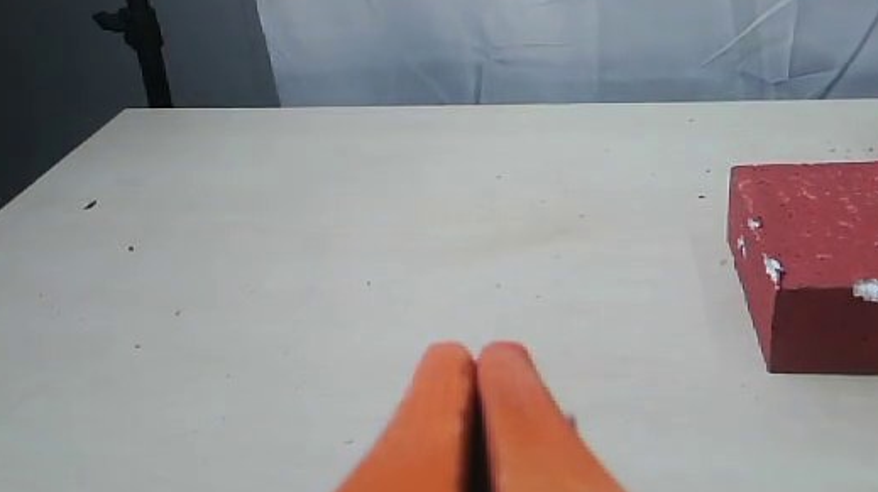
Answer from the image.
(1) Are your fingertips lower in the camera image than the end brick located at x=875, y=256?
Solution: Yes
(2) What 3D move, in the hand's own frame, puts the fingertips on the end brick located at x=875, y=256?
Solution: Right 190 millimeters, down 97 millimeters, forward 256 millimeters
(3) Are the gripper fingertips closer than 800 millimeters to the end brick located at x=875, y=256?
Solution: Yes
